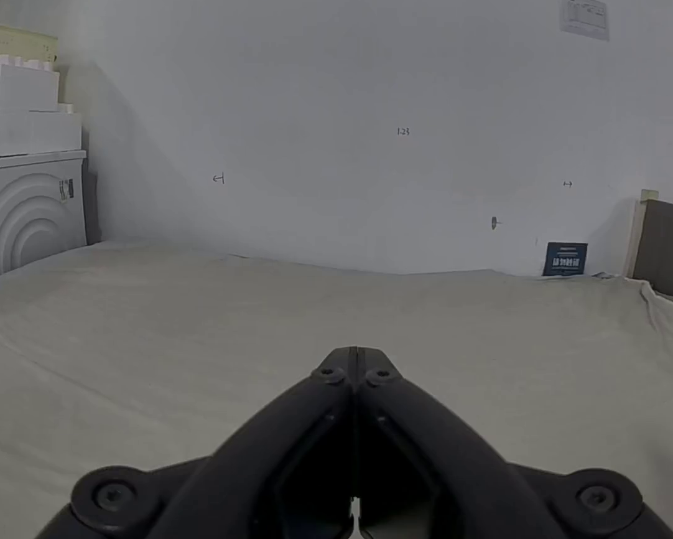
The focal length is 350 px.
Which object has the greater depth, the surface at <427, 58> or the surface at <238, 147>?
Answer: the surface at <238, 147>
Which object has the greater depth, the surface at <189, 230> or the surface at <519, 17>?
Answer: the surface at <189, 230>
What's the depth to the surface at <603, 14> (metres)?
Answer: 0.786m
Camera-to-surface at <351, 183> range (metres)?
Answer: 1.138m
